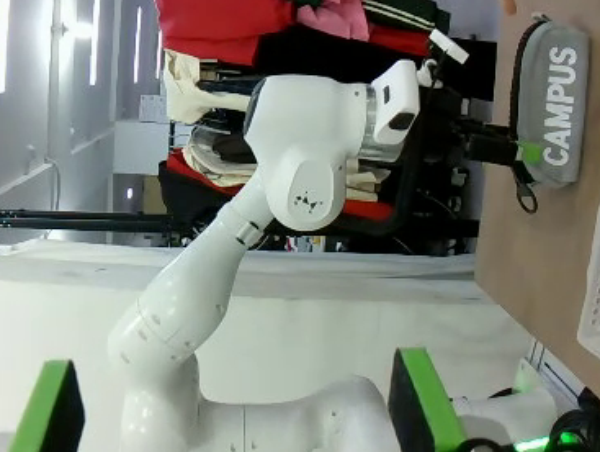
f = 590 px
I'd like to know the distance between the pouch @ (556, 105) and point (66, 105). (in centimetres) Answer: 395.6 cm
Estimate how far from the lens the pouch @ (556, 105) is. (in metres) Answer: 0.702 m
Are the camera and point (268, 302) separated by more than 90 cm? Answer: yep
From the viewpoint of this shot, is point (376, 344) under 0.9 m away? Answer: nope
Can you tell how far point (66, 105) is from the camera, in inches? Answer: 158.3 in
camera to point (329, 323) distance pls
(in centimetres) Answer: 194.7 cm
